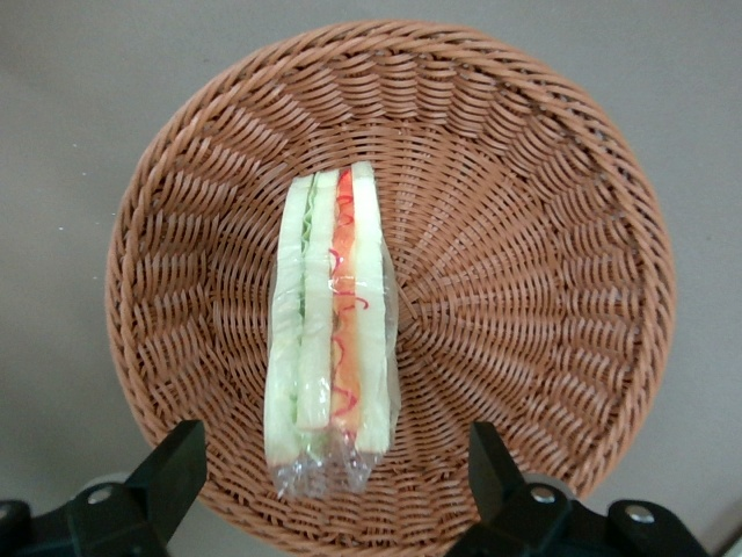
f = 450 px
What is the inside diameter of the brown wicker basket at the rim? 27.1cm
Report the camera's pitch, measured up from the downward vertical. 10°
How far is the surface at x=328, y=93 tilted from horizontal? 62°
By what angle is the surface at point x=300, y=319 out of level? 46°
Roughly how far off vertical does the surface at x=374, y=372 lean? 47°
